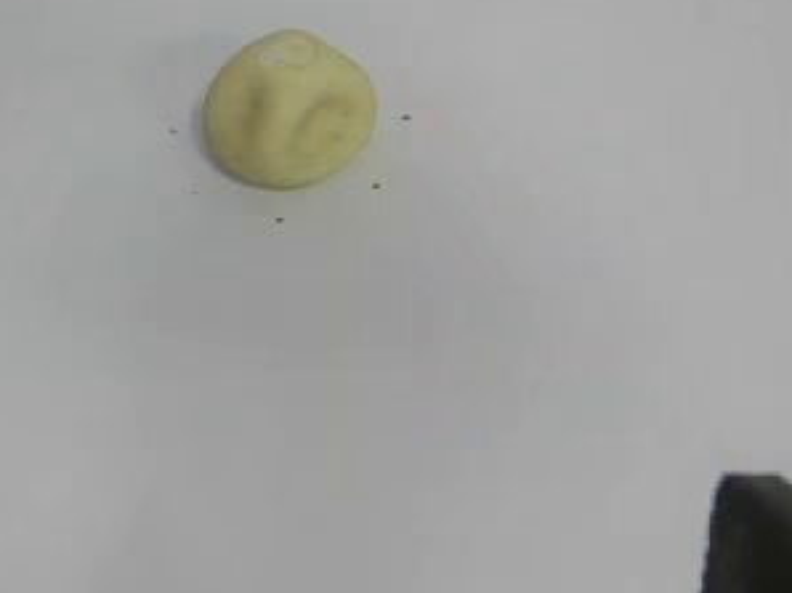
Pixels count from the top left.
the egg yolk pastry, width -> ~2.4 inches.
